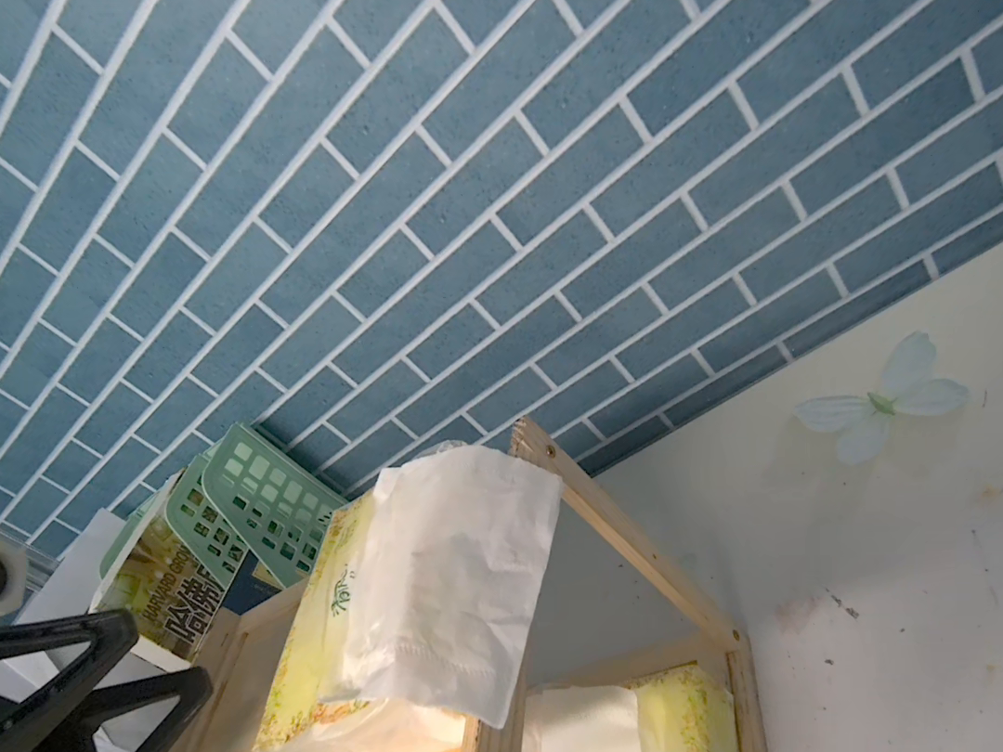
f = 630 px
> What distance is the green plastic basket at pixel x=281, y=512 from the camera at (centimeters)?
~63.9 cm
